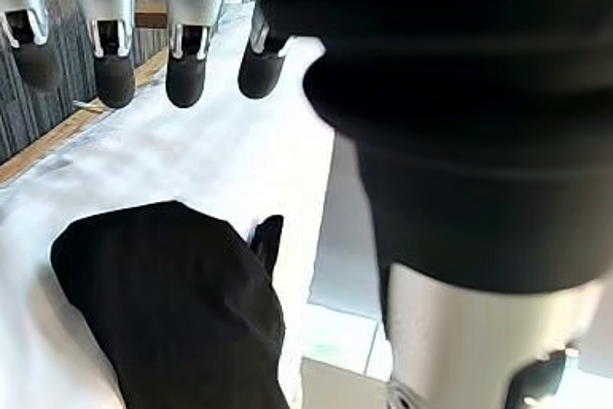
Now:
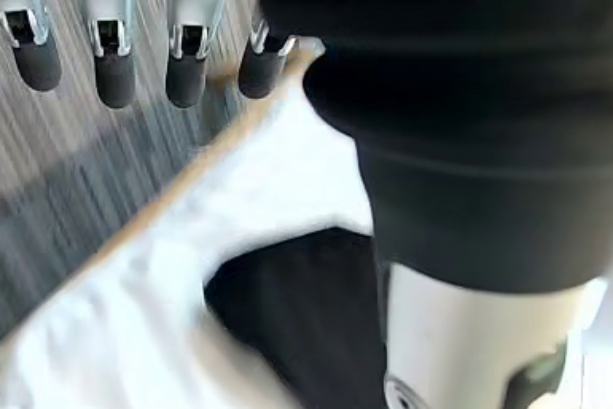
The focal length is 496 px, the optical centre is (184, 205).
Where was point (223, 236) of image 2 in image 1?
[83, 195]
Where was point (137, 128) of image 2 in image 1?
hidden
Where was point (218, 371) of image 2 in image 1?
[51, 329]
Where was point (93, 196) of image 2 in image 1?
out of view
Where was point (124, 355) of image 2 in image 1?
out of view
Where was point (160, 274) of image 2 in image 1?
[16, 229]
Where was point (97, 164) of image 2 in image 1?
out of view
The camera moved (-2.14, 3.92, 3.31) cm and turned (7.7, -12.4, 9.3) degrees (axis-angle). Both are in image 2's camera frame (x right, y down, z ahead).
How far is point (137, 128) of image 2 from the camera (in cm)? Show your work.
Same point in image 1: hidden, so can't triangulate
Depth by eye ≈ 104.1 cm
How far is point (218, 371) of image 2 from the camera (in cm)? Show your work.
Same point in image 1: (51, 329)
Lens distortion: small
Without the rotation = (51, 329) rotated by (-7.7, 12.4, -9.3) degrees = (185, 410)
Parallax in y = 410 - 371 = 39 px
Pixels from centre = 410 - 205 = 205 px
Depth = (focal length * move down - pixels from centre * move ahead) / parallax = (496 * 3.92 - 205 * 3.31) / 39 = (1944.32 - 678.55) / 39 = 1265.77 / 39 = 32.5 cm
